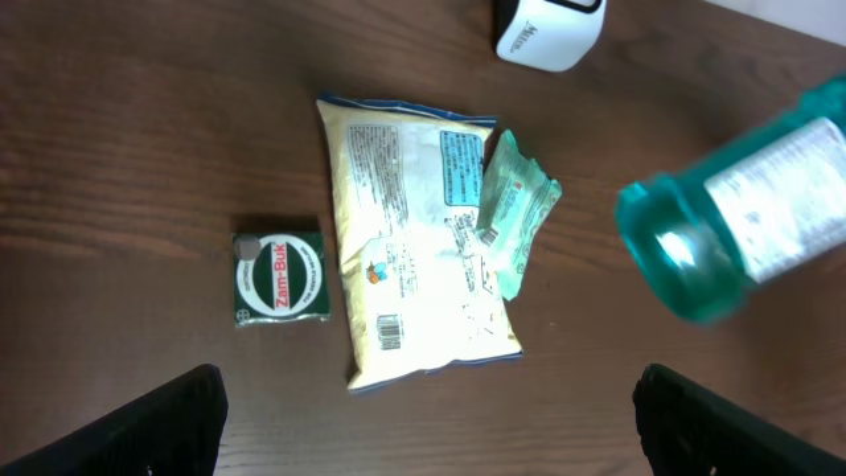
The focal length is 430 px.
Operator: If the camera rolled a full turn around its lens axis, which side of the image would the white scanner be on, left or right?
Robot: right
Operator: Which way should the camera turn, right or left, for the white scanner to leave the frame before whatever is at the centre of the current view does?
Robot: left
